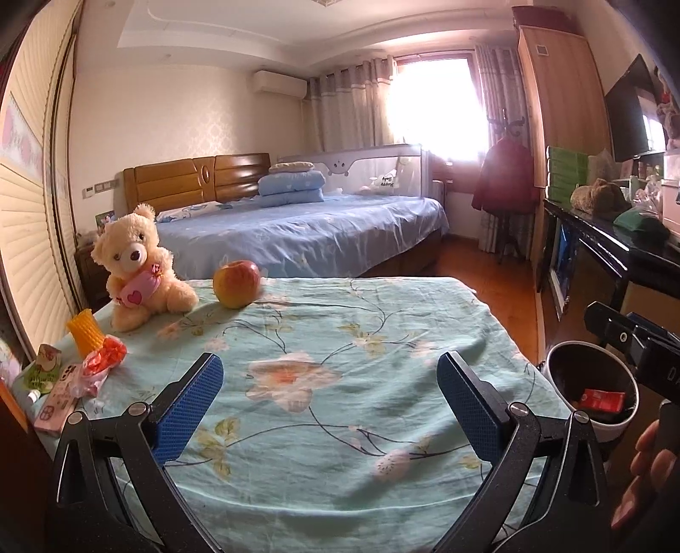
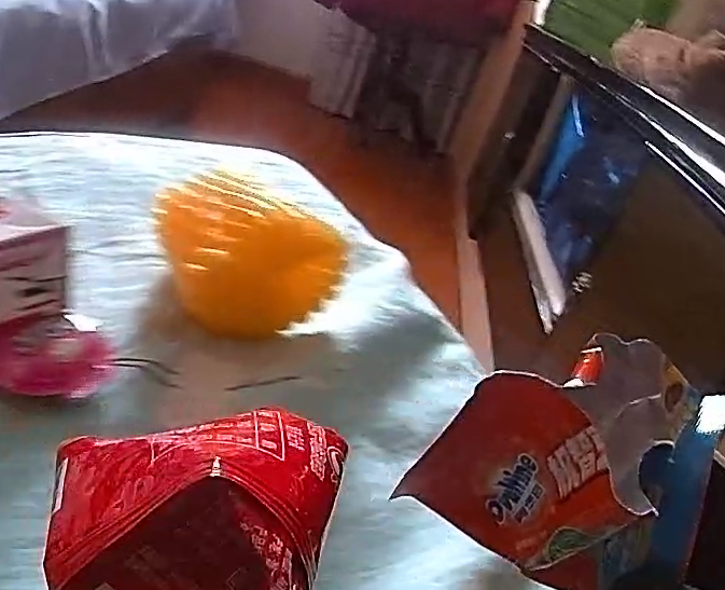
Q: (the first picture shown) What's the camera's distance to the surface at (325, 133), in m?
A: ~3.17 m.
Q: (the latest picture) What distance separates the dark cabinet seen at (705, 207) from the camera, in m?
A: ~0.56 m.
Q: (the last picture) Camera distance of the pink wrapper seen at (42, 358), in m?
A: ~0.20 m.
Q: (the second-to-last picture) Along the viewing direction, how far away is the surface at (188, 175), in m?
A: ~2.24 m.
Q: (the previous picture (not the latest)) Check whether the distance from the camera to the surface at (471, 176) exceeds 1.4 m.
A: Yes.
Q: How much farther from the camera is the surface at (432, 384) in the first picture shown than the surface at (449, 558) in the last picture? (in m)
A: 0.06 m.
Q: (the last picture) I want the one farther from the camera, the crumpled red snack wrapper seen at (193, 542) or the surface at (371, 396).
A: The surface at (371, 396).
